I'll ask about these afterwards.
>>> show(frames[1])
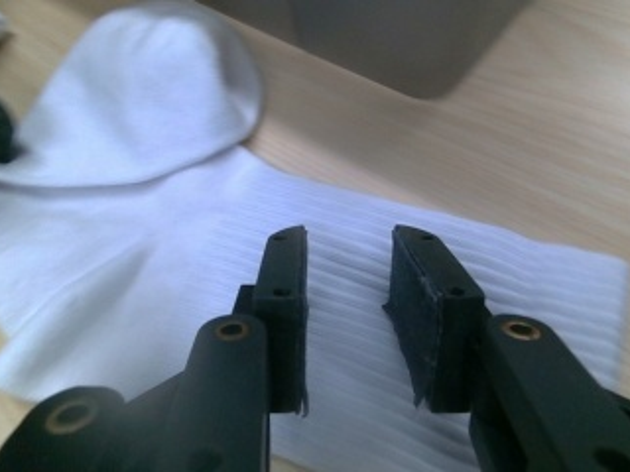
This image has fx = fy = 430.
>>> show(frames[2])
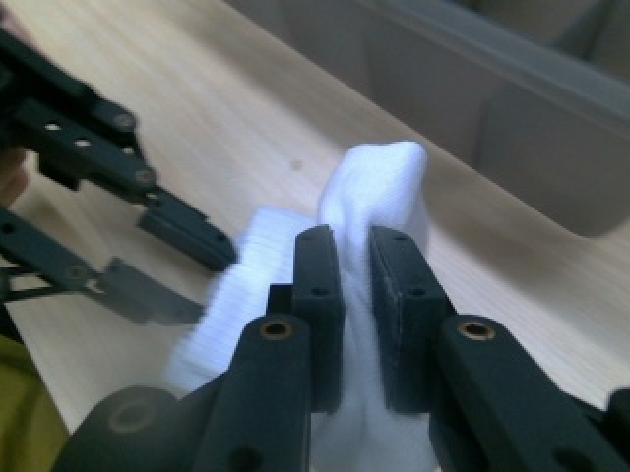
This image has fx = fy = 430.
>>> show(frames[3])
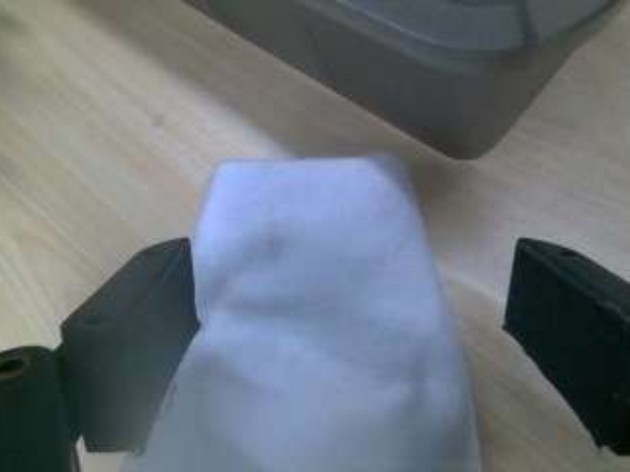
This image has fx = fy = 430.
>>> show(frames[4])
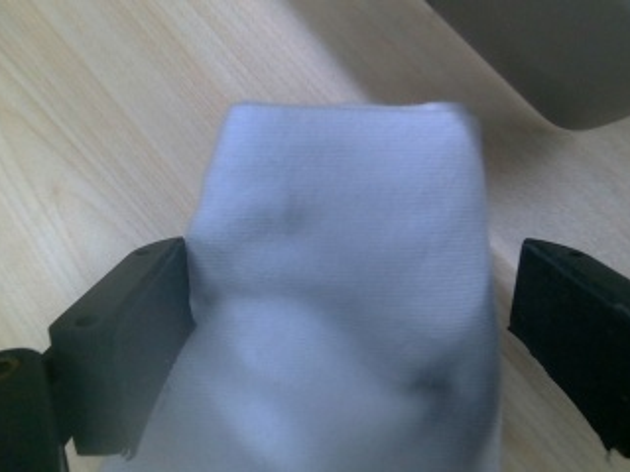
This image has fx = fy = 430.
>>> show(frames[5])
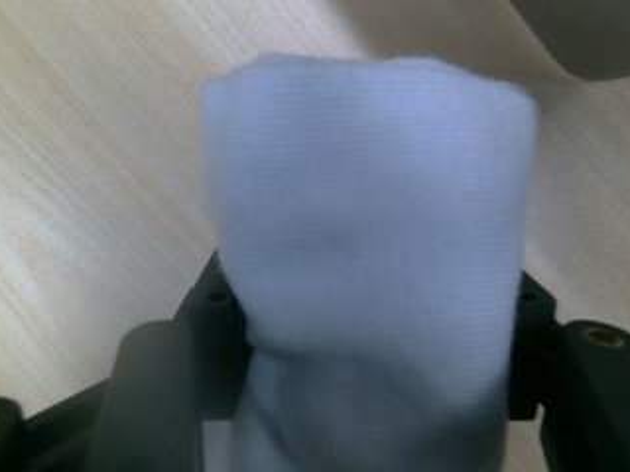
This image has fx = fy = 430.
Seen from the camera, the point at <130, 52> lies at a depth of 4.0 inches.
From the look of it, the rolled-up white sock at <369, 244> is 2.8 inches from the camera.
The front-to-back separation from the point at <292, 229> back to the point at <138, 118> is 1.3 inches.
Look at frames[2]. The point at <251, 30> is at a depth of 10.1 inches.
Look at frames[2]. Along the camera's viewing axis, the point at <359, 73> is 7.8 inches out.
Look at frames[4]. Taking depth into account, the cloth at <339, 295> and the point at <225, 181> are 1.4 inches apart.
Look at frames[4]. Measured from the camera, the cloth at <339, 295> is 3.7 inches away.
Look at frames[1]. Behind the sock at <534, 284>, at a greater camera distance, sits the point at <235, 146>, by 1.1 inches.
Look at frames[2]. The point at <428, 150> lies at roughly 7.7 inches from the camera.
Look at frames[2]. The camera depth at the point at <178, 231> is 6.5 inches.
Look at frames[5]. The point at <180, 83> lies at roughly 4.1 inches from the camera.
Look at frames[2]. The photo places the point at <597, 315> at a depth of 6.0 inches.
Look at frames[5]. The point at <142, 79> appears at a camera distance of 4.1 inches.
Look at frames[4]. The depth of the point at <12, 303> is 6.2 inches.
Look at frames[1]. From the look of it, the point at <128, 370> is 3.7 inches from the camera.
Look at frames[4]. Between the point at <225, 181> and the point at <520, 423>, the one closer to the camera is the point at <225, 181>.
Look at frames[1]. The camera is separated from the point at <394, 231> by 3.7 inches.
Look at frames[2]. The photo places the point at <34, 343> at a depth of 7.7 inches.
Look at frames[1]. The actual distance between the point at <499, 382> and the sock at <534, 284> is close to 2.3 inches.
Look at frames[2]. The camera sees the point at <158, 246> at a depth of 8.1 inches.
